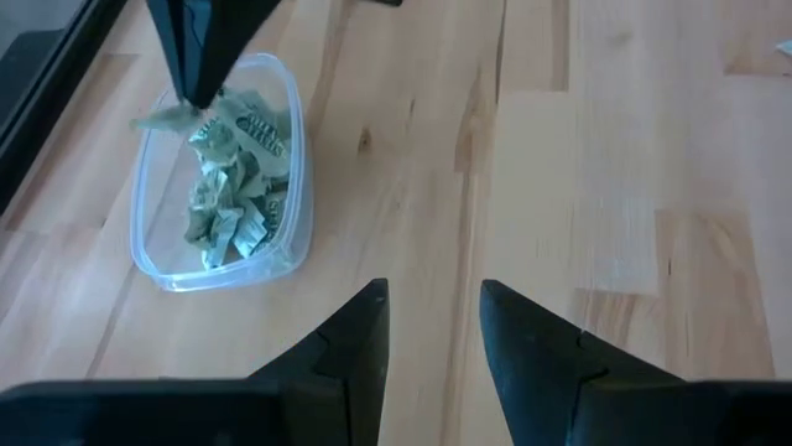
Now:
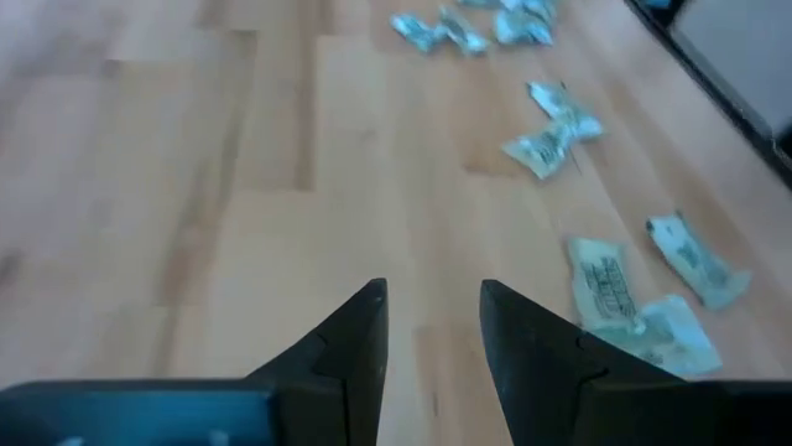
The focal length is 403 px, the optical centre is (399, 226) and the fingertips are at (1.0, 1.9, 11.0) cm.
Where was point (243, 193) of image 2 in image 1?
[511, 94]
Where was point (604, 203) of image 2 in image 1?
out of view
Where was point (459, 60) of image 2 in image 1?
out of view
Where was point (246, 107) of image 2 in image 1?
[508, 16]
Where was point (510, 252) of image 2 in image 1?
[764, 161]
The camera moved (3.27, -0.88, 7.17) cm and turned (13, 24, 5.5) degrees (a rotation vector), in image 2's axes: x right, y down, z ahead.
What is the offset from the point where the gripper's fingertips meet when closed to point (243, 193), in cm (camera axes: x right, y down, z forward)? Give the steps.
Same point in image 1: (511, 94)
Lens distortion: small
Corrected for the turn = (511, 94) rotated by (-13, -24, -5.5) degrees = (329, 191)
Shift in x = 329 - 243 = 86 px
Pixels from centre = 329 - 399 = -70 px
Depth = (focal length * move right - pixels from centre * move ahead) / shift = (403 * 3.27 - (-70) * 7.17) / 86 = (1317.81 - (-501.9)) / 86 = 1819.71 / 86 = 21.2 cm
Right of the camera = (x - centre x) * depth / focal length = (243 - 399) * 21.2 / 403 = -8.2 cm
Down from the camera = (y - centre y) * depth / focal length = (193 - 226) * 21.2 / 403 = -1.7 cm
Offset = (right, down, depth) - fingertips = (-8.2, -1.7, 21.2) - (1.0, 1.9, 11.0) = (-9.2, -3.6, 10.2) cm
Between the fingers? no
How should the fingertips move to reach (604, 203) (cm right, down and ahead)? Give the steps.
Same point in image 1: out of view, so can't triangulate
Depth ~ 23.9 cm
Right of the camera = (x - centre x) * depth / focal length = (604 - 399) * 23.9 / 403 = 12.2 cm
Down from the camera = (y - centre y) * depth / focal length = (203 - 226) * 23.9 / 403 = -1.4 cm
Offset = (right, down, depth) - fingertips = (12.2, -1.4, 23.9) - (1.0, 1.9, 11.0) = (11.2, -3.3, 12.9) cm
Between the fingers? no
